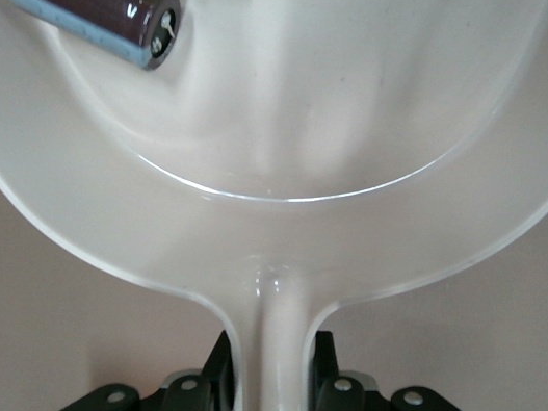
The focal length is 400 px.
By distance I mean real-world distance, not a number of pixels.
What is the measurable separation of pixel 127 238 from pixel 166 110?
0.06 m

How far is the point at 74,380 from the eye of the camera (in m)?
0.33

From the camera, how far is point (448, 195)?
15.1cm

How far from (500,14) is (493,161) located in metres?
0.06

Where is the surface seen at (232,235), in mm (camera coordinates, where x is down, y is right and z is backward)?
(12, -17, -167)

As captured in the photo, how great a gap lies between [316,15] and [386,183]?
0.241ft

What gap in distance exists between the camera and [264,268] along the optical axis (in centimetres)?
15.3

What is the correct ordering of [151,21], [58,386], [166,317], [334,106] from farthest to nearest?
[58,386] → [166,317] → [334,106] → [151,21]

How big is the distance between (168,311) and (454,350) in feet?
0.66

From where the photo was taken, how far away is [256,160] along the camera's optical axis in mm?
180

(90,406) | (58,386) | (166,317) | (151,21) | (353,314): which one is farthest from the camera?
(58,386)

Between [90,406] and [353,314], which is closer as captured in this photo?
[90,406]

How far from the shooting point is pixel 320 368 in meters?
0.13

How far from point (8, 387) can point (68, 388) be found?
54 mm

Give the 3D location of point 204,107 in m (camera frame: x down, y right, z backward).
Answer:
(-0.042, -0.029, -0.175)

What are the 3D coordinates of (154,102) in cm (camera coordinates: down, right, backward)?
(-4.4, -5.1, -17.6)

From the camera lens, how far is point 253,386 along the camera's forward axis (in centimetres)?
13.0

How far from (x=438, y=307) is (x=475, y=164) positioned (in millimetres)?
137

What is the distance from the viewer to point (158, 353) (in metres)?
0.31

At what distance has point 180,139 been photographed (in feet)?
0.59

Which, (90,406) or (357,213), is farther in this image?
(357,213)

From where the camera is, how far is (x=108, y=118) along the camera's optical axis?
0.18 meters

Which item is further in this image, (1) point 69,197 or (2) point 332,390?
(1) point 69,197
